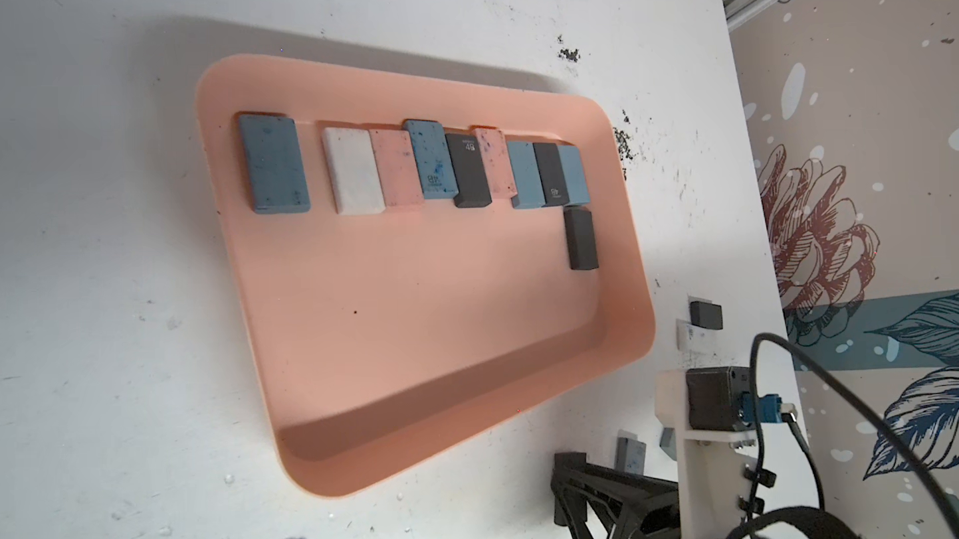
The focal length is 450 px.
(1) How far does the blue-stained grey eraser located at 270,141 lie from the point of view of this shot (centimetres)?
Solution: About 22.2 cm from the camera.
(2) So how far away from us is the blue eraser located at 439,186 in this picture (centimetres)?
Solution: Approximately 27.6 cm.
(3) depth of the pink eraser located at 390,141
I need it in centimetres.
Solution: 26.3 cm.
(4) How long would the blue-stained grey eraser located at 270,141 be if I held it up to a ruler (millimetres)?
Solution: About 46 mm.
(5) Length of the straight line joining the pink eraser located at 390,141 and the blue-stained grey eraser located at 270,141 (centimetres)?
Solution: Just about 6.4 cm.
